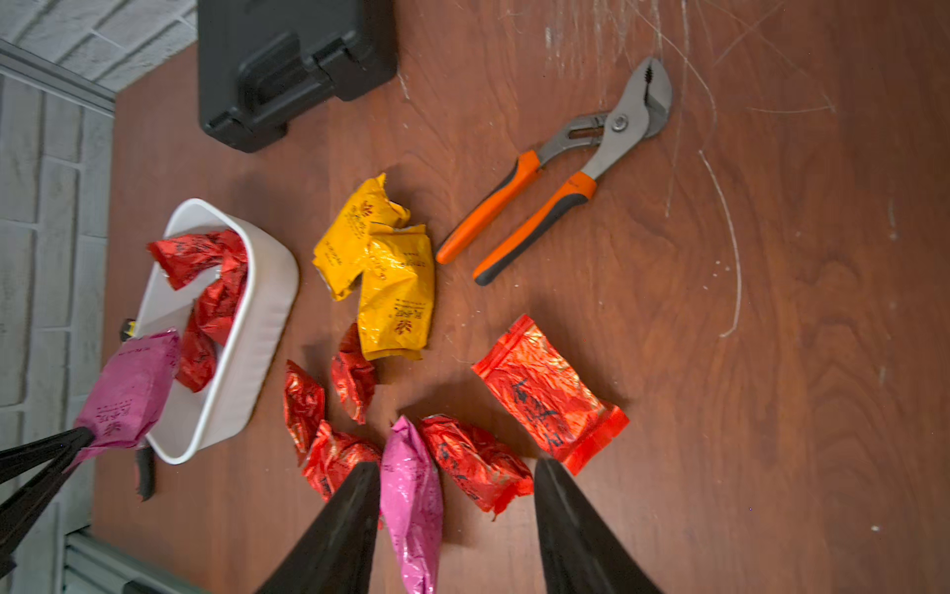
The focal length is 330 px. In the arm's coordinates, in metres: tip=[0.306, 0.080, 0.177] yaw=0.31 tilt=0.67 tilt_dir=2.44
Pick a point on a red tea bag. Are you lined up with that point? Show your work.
Red tea bag: pixel (536, 384)
Where the gripper would land if lowered straight down: (546, 392)
Gap right in the image ≈ -0.007 m
Gap up in the image ≈ 0.004 m
Image right, in the arm's axes = (cos(yaw), sin(yaw)) = (cos(0.31), sin(0.31)) = (0.952, 0.305)
Image up, in the arm's axes = (-sin(yaw), cos(yaw)) = (-0.305, 0.952)
Move = gap right * image right + gap up * image up = -0.007 * (0.952, 0.305) + 0.004 * (-0.305, 0.952) = (-0.008, 0.002) m
Goal = tip + move = (0.306, 0.080) + (-0.008, 0.002) = (0.298, 0.082) m
Length of the move = sqrt((-0.008)^2 + 0.002^2) = 0.008 m
Lined up (within 0.02 m)? 0.008 < 0.02, so yes
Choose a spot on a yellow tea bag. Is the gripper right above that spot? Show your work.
Yellow tea bag: pixel (397, 298)
Where the gripper would land if lowered straight down: (546, 392)
Gap right in the image ≈ -0.110 m
Gap up in the image ≈ 0.061 m
Image right, in the arm's axes = (cos(yaw), sin(yaw)) = (cos(0.31), sin(0.31)) = (0.952, 0.305)
Image up, in the arm's axes = (-sin(yaw), cos(yaw)) = (-0.305, 0.952)
Move = gap right * image right + gap up * image up = -0.110 * (0.952, 0.305) + 0.061 * (-0.305, 0.952) = (-0.123, 0.025) m
Goal = tip + move = (0.306, 0.080) + (-0.123, 0.025) = (0.183, 0.105) m
Length of the move = sqrt((-0.123)^2 + 0.025^2) = 0.126 m
Lined up (within 0.02 m)? 0.126 >= 0.02, so no
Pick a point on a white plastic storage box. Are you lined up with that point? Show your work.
White plastic storage box: pixel (203, 417)
Where the gripper would land if lowered straight down: (546, 392)
Gap right in the image ≈ -0.322 m
Gap up in the image ≈ -0.042 m
Image right, in the arm's axes = (cos(yaw), sin(yaw)) = (cos(0.31), sin(0.31)) = (0.952, 0.305)
Image up, in the arm's axes = (-sin(yaw), cos(yaw)) = (-0.305, 0.952)
Move = gap right * image right + gap up * image up = -0.322 * (0.952, 0.305) + (-0.042) * (-0.305, 0.952) = (-0.294, -0.138) m
Goal = tip + move = (0.306, 0.080) + (-0.294, -0.138) = (0.012, -0.058) m
Length of the move = sqrt((-0.294)^2 + (-0.138)^2) = 0.325 m
Lined up (within 0.02 m)? 0.325 >= 0.02, so no
